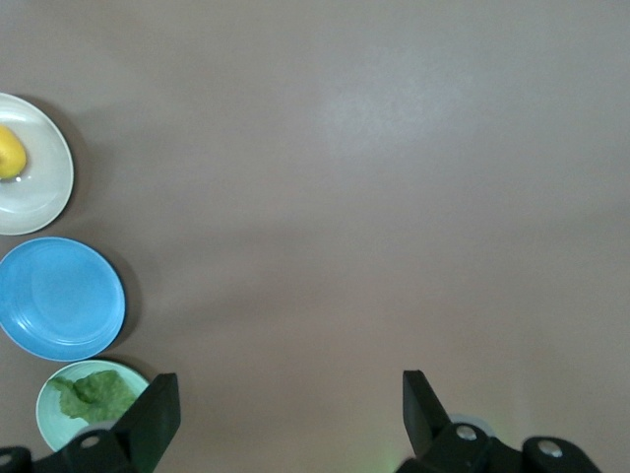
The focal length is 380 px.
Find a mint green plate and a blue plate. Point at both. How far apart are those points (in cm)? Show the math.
Mint green plate: at (57, 429), depth ~ 62.1 cm
Blue plate: at (62, 296), depth ~ 58.8 cm
Difference across the image ~ 22.6 cm
Depth difference = 62.1 - 58.8 = 3.3 cm
Straight-line distance = sqrt(difference across the image**2 + depth difference**2) = sqrt(22.6**2 + 3.3**2) = 22.8 cm
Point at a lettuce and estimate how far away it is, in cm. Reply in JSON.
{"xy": [96, 398], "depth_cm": 61.6}
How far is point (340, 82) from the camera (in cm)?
54.2
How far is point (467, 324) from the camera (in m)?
0.613
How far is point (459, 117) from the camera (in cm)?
55.3
